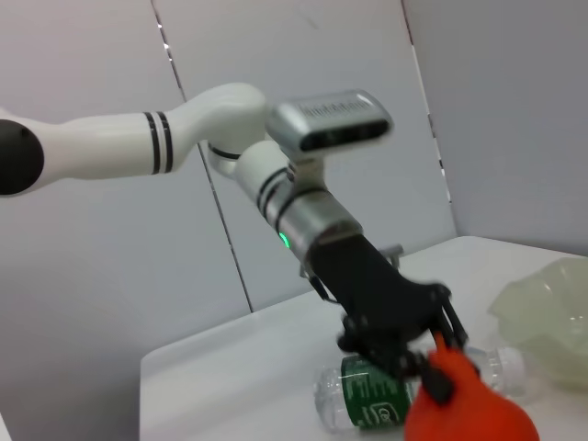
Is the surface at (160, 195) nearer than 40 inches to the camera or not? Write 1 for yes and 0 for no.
1
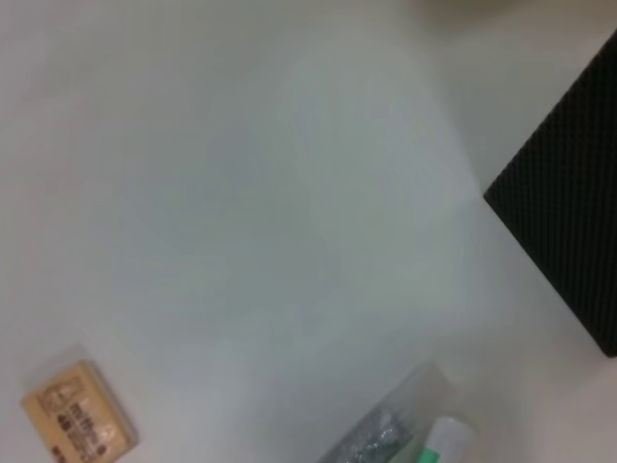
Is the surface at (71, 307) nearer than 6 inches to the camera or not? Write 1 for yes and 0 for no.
0
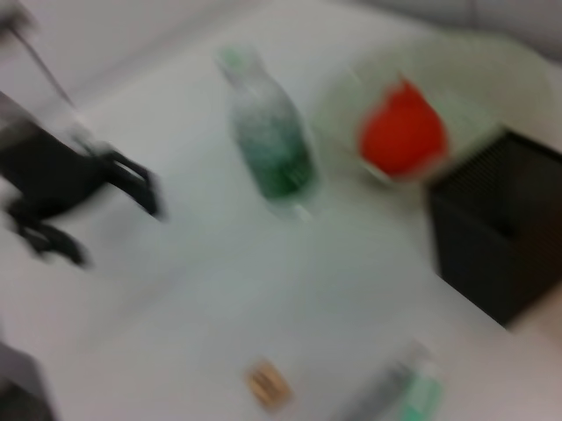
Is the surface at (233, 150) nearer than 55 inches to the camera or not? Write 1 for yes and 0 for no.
1
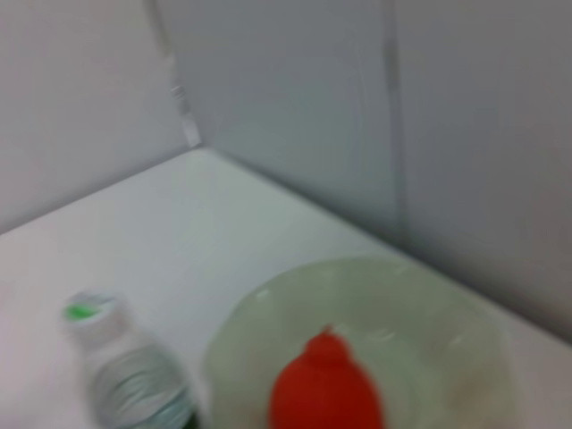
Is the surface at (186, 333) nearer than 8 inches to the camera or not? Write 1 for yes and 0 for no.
0
